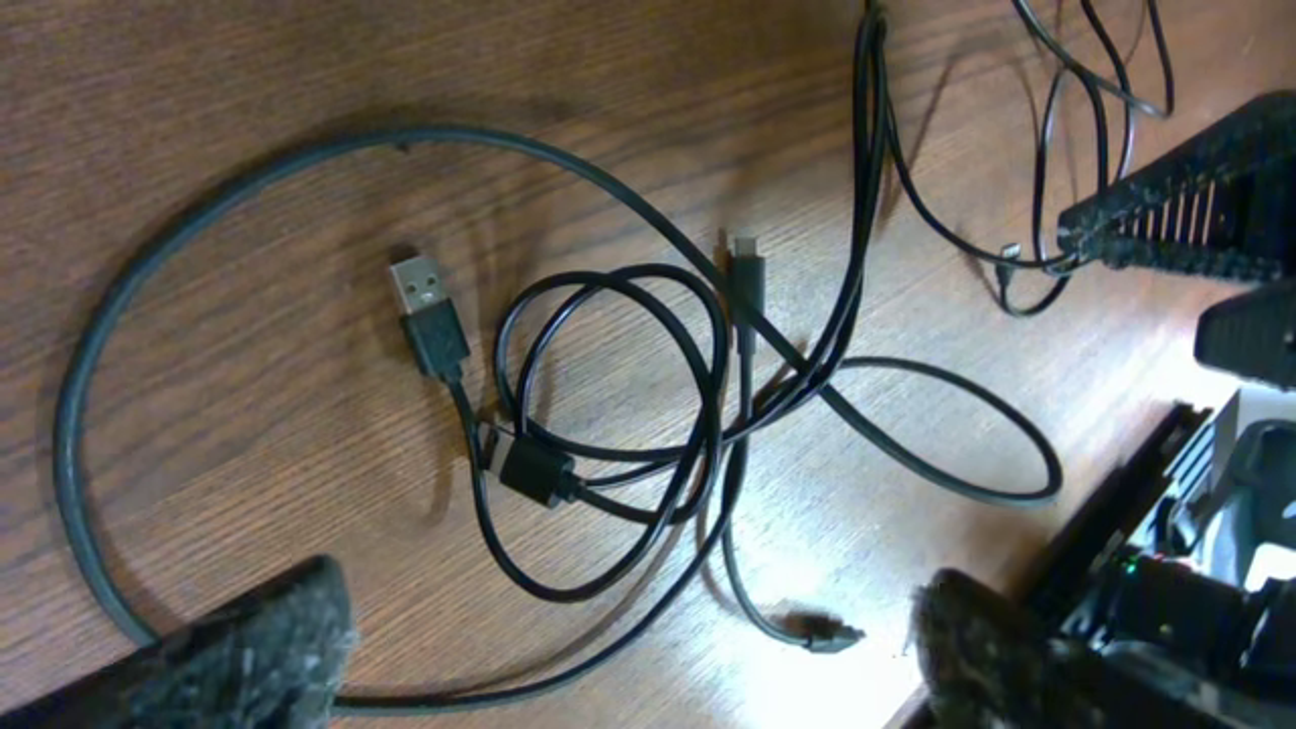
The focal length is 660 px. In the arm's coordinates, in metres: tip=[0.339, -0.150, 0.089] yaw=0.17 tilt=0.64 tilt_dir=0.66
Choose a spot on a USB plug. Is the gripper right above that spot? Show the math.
USB plug: at (420, 306)
Going straight down, the gripper lands at: (438, 435)
Offset right in the image ≈ -0.005 m
Offset up in the image ≈ 0.035 m
Image right, in the arm's axes = (cos(yaw), sin(yaw)) = (cos(0.17), sin(0.17)) = (0.986, 0.169)
Image up, in the arm's axes = (-sin(yaw), cos(yaw)) = (-0.169, 0.986)
Move = offset right × image right + offset up × image up = -0.005 × (0.986, 0.169) + 0.035 × (-0.169, 0.986) = (-0.011, 0.034) m
New position = tip + move = (0.339, -0.150) + (-0.011, 0.034) = (0.328, -0.116) m
Distance to move = √((-0.011)² + 0.034²) = 0.036 m
Lined up (within 0.02 m)? 0.036 ≥ 0.02, so no
